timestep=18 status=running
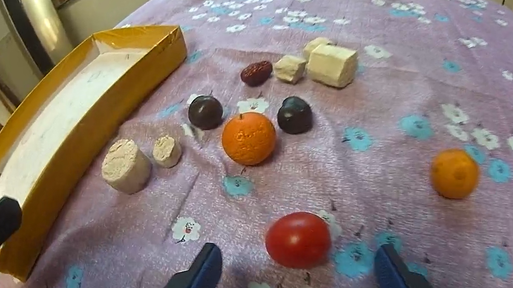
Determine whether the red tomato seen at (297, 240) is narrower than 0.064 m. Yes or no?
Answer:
Yes.
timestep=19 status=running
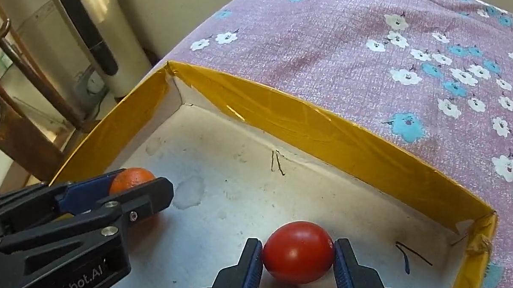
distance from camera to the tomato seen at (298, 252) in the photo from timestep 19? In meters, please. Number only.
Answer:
0.101
